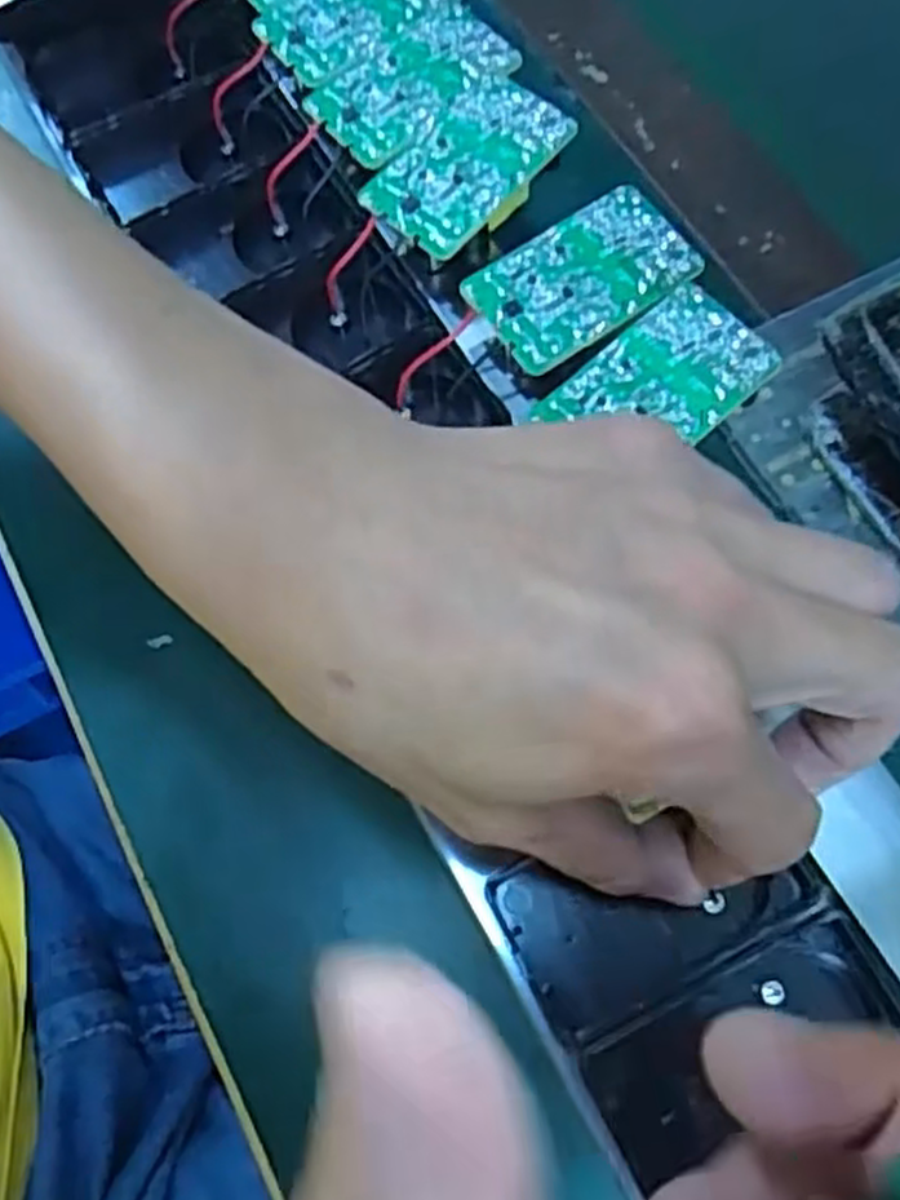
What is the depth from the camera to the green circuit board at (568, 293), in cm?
28.8
